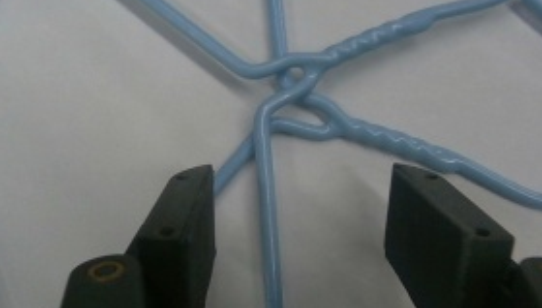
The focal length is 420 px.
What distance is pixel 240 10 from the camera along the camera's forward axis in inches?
5.23

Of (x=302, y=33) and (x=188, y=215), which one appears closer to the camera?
(x=188, y=215)

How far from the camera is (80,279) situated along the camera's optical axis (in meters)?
0.061

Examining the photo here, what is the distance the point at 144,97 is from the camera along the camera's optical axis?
0.128m

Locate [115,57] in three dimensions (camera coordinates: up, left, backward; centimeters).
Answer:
(3.0, 4.8, -13.1)

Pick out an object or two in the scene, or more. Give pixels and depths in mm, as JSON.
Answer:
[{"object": "twisted necks", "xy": [376, 132], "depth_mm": 121}]

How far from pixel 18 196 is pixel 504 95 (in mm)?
146

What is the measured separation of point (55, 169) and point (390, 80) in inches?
4.04

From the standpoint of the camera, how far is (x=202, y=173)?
9.1 cm

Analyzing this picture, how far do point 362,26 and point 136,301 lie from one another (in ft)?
0.345

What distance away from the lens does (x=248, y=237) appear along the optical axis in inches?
4.63

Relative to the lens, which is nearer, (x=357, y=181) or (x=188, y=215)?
(x=188, y=215)

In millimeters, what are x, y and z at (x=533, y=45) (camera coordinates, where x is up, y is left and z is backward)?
(32, -77, -127)

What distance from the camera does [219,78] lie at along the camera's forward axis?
0.420 feet

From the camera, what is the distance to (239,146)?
12.3cm

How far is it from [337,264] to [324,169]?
2.7 cm

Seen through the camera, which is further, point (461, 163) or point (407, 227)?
point (461, 163)

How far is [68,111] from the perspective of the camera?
0.418ft
